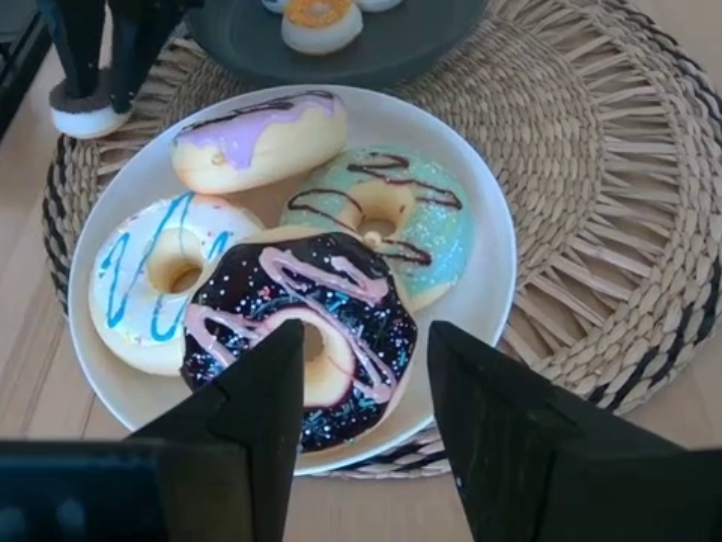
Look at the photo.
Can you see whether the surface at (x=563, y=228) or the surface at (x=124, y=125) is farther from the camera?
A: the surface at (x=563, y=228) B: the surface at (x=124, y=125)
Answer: B
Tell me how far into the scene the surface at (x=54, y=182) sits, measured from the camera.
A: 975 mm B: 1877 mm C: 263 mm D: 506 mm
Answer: C
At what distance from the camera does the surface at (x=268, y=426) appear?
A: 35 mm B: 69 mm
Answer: B
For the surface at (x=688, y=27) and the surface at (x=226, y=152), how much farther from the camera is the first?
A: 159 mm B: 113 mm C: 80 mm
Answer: B
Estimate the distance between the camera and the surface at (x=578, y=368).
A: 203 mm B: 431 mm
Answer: A
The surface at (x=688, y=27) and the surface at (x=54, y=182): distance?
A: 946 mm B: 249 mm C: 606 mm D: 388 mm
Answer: D
